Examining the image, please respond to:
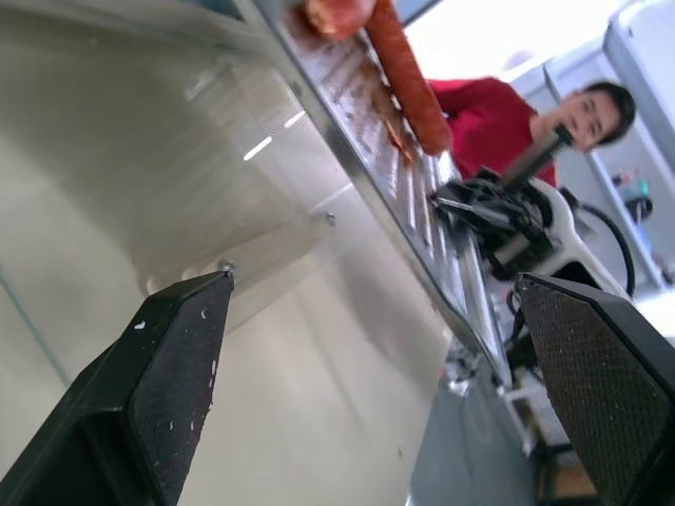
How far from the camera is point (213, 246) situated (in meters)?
0.216

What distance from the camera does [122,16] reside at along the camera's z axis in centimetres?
19.6

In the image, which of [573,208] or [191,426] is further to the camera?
[573,208]

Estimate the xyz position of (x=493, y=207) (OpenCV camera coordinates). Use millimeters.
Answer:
(83, -25, 225)

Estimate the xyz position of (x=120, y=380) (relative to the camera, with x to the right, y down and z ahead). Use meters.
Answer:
(-0.032, 0.018, 0.060)

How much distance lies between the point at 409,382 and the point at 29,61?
305 mm

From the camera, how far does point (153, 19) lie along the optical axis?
21.1cm

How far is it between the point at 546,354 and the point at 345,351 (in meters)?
0.196

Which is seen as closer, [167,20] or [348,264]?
[167,20]

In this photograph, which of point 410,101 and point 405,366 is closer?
point 410,101

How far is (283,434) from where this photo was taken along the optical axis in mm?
204

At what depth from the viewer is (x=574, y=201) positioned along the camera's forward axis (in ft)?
0.916

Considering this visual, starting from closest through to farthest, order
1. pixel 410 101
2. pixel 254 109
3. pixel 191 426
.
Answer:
pixel 191 426, pixel 410 101, pixel 254 109

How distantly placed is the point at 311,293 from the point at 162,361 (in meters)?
0.206

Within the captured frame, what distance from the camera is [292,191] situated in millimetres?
303

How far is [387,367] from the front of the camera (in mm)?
312

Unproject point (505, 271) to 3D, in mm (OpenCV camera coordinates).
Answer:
(95, 10, 237)

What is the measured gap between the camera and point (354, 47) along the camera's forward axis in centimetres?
20.0

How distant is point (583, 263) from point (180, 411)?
0.223 metres

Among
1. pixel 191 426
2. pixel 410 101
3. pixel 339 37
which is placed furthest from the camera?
pixel 410 101

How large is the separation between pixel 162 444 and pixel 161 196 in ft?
0.527

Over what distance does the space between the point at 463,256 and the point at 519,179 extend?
6.8 cm

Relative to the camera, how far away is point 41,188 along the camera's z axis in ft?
0.511
